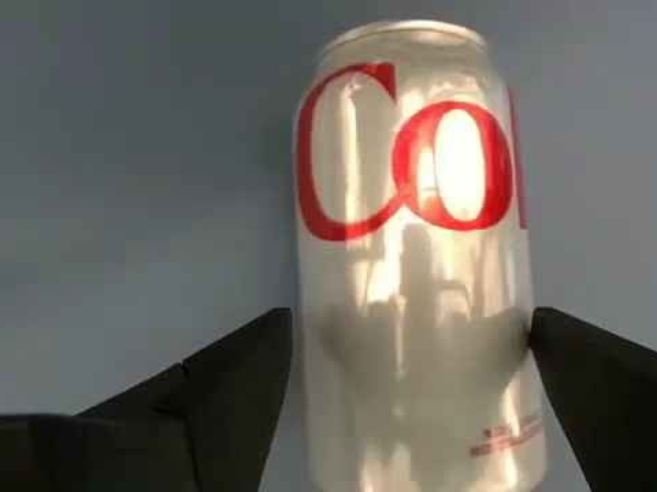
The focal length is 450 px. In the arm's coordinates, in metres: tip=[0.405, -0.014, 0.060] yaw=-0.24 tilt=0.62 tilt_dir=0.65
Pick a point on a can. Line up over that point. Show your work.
Can: pixel (426, 390)
Where the gripper would land: (411, 327)
Error right in the picture ≈ -0.001 m
Error up in the picture ≈ -0.014 m
Picture right, in the arm's axes = (cos(yaw), sin(yaw)) = (cos(-0.24), sin(-0.24)) = (0.971, -0.238)
Picture up, in the arm's axes = (-sin(yaw), cos(yaw)) = (0.238, 0.971)
Move = error right × picture right + error up × picture up = -0.001 × (0.971, -0.238) + (-0.014) × (0.238, 0.971) = (-0.004, -0.013) m
Target = tip + move = (0.405, -0.014) + (-0.004, -0.013) = (0.401, -0.027) m
Distance to move = √((-0.004)² + (-0.013)²) = 0.014 m
Lined up to begin with (within 0.02 m)? 0.014 < 0.02, so yes
